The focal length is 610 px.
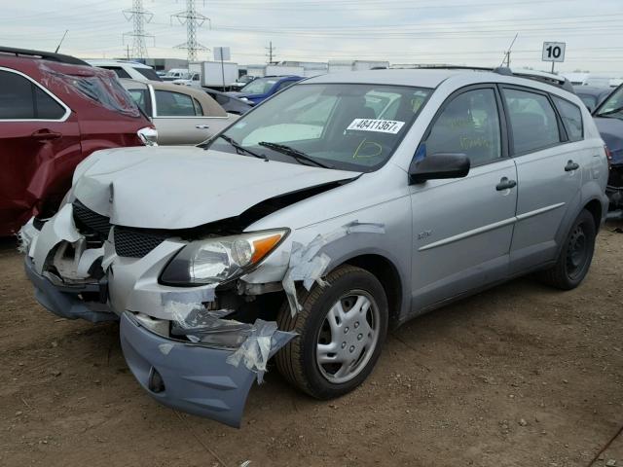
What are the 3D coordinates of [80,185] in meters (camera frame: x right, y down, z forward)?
(-1.30, -0.27, 3.46)

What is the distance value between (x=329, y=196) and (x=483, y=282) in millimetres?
1571

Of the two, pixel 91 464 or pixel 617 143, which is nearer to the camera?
pixel 91 464

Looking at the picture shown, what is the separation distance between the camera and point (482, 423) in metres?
3.14

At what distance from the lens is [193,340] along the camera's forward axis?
2.65 meters

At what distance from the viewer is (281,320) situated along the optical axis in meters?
2.89

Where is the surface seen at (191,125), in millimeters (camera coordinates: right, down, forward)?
(-1726, -1545, 8812)

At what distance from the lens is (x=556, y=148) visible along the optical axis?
4.62 metres

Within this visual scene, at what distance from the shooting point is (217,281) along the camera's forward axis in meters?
2.68

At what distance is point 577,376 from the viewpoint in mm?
3709

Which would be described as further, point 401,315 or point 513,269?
point 513,269

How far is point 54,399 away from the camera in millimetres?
3193

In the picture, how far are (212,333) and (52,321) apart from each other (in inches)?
78.0

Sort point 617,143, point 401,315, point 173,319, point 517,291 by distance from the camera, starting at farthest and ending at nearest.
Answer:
point 617,143, point 517,291, point 401,315, point 173,319

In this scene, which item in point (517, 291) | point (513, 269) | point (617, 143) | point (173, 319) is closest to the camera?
point (173, 319)

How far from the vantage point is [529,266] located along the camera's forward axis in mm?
4527

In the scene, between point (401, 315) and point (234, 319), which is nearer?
point (234, 319)

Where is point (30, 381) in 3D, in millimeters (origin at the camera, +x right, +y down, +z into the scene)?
(-1535, 811, 3354)

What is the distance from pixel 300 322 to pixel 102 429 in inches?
42.9

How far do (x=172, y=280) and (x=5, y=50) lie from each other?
4.27m

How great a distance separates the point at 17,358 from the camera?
11.8ft

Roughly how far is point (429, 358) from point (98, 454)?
2.01 meters

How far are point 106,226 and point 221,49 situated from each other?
635 inches
